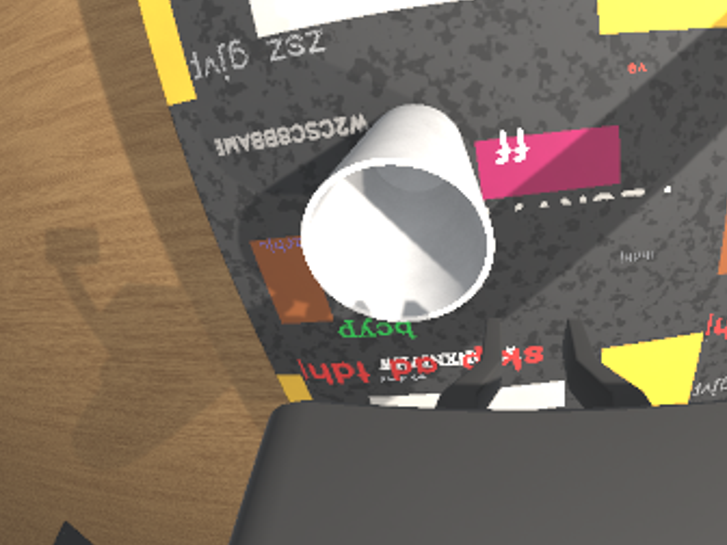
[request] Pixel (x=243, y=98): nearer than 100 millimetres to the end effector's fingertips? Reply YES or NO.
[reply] NO
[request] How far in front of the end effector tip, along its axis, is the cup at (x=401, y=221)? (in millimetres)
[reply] 143 millimetres
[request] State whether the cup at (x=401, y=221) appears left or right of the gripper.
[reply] left
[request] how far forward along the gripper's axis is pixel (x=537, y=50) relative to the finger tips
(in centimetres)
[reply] 18.4 centimetres
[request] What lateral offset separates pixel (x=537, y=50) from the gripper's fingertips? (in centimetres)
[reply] right 1.9 centimetres
